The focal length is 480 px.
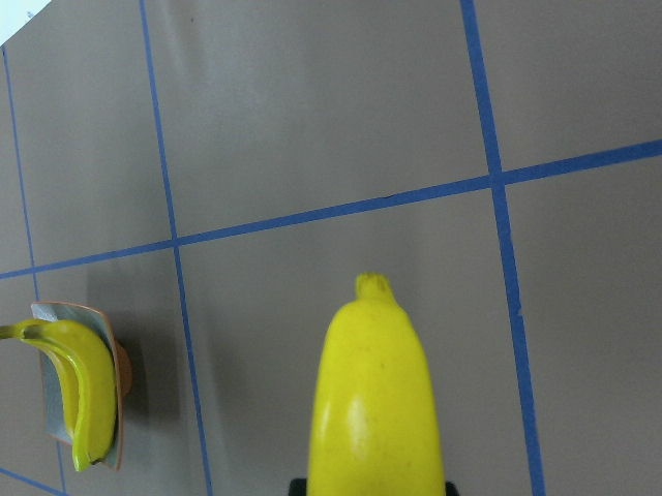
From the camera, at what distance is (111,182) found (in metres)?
0.672

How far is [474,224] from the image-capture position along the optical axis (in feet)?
1.248

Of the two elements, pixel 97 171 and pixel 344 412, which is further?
pixel 97 171

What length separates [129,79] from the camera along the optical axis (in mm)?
628

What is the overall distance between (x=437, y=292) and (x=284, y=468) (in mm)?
276

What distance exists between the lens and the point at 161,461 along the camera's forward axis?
0.657 m

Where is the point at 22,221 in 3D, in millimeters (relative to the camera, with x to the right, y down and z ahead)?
(-551, -44, 848)

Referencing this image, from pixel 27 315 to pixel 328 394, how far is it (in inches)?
36.43

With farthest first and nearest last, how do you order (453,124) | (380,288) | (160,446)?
1. (160,446)
2. (453,124)
3. (380,288)

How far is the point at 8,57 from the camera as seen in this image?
2.711 feet

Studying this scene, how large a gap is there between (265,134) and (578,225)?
310mm

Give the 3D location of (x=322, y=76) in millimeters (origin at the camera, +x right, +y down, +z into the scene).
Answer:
(-9, -161, 452)

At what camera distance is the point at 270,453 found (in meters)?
0.534

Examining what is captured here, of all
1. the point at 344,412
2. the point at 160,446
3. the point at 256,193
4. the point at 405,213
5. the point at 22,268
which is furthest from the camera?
the point at 22,268

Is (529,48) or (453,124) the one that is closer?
(529,48)

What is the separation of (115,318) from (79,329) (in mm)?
69

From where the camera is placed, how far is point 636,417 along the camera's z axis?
1.069 ft

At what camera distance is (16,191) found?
2.793 ft

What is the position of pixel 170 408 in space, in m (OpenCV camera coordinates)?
(-0.215, 0.217, 0.636)

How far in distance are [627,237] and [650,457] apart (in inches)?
5.95

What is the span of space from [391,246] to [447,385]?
0.421 feet

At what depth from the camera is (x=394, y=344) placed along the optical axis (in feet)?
0.449

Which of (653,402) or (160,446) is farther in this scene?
(160,446)
